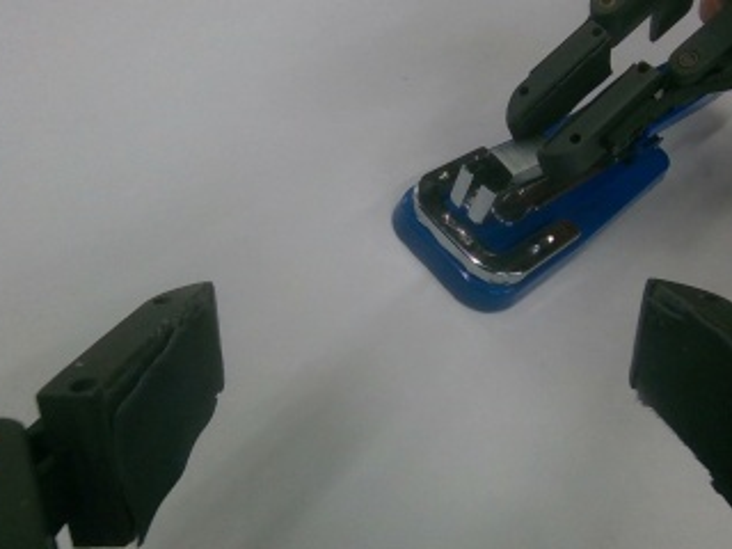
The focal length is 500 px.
Work out how far pixel x=721, y=188 is from the camera's viewpoint.
Answer: 235 millimeters.
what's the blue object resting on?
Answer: on a plain whitish surface
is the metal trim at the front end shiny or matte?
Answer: shiny
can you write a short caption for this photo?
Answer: a dark gripper reaches over a blue stapler on a pale surface.
